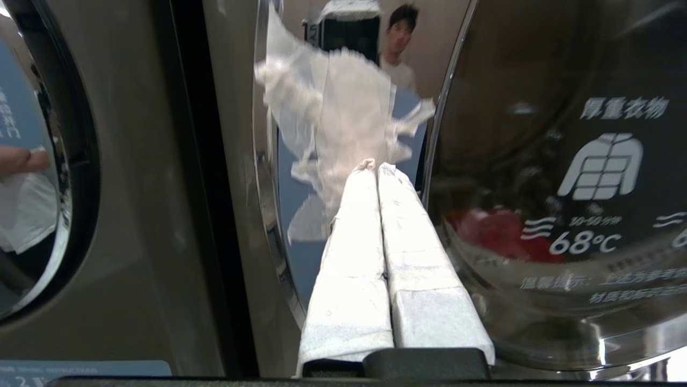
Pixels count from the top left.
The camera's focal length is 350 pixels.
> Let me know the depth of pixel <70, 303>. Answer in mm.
Approx. 362 millimeters
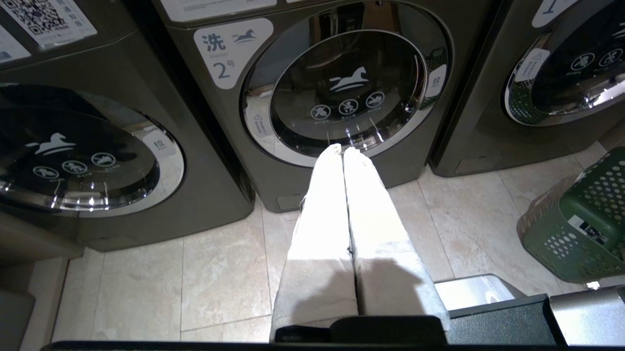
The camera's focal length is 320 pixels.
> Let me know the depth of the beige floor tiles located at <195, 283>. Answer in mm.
Approx. 1214 millimeters
